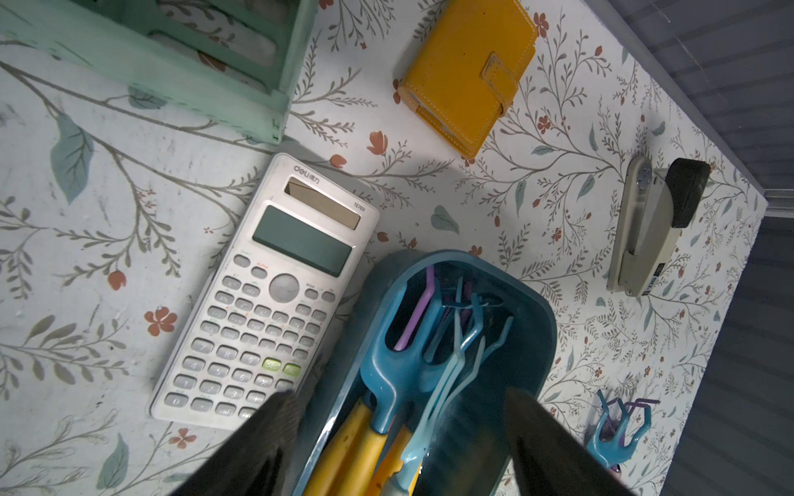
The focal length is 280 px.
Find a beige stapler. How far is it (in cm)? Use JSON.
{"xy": [663, 193], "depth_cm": 29.4}
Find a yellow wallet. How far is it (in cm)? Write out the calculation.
Position in the image: (459, 85)
Endpoints: (427, 40), (515, 93)
Span in pixels = √((515 - 427)² + (93 - 40)²) = 103 px
True span ≈ 7.7 cm
Distance from the camera = focal length × true span / span in pixels = 280 × 7.7 / 103 = 20.9 cm
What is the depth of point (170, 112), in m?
0.15
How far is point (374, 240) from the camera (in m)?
0.21
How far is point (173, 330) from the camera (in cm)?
17.2
